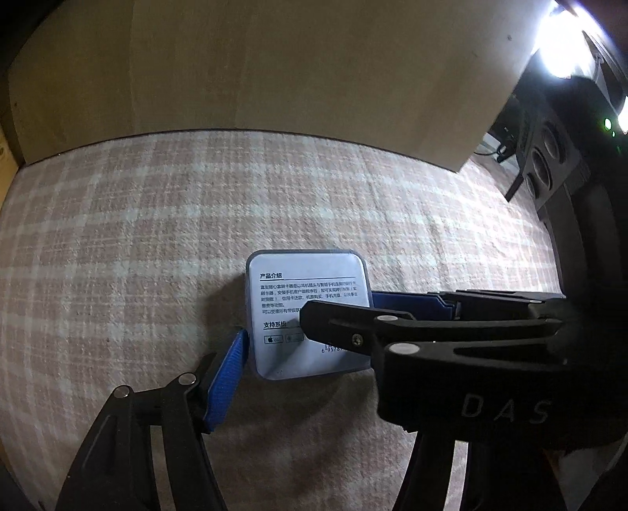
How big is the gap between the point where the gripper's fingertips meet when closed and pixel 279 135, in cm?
16.4

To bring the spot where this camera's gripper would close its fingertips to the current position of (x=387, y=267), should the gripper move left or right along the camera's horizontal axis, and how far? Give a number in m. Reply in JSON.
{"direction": "right", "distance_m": 0.055}

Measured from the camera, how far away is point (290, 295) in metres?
0.11

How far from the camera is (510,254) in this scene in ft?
0.76

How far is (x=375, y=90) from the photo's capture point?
0.16 metres

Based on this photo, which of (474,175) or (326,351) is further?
(474,175)

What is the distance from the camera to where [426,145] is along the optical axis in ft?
0.71

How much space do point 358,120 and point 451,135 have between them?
0.373ft

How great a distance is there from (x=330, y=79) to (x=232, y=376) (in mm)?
206

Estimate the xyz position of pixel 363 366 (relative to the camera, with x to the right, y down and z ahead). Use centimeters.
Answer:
(2.5, 5.0, 10.8)

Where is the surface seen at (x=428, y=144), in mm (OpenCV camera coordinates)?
(126, -131, 217)

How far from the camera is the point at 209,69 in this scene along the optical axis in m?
0.12

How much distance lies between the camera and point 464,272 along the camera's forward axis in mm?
192

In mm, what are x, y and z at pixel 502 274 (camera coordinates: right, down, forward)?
(217, 11, 211)

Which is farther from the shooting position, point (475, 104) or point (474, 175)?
point (474, 175)

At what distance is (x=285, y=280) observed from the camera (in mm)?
111

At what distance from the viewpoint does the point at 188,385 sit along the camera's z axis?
0.07 meters

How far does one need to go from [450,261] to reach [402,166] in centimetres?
10.7

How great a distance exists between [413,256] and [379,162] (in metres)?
0.10

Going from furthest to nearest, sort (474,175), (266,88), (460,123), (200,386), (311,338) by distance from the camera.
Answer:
(474,175), (460,123), (266,88), (311,338), (200,386)

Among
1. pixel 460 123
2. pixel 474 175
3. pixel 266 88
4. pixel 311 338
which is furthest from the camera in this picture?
pixel 474 175

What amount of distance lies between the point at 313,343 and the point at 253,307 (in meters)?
0.03

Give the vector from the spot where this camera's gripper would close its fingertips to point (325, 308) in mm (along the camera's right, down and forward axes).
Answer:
(6, -17, -36)

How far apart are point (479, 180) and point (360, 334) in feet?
1.09

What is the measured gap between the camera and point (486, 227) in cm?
23.5

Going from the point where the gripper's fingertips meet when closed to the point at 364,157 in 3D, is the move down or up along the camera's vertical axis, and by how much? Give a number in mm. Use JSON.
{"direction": "up", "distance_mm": 136}

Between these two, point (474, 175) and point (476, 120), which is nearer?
point (476, 120)
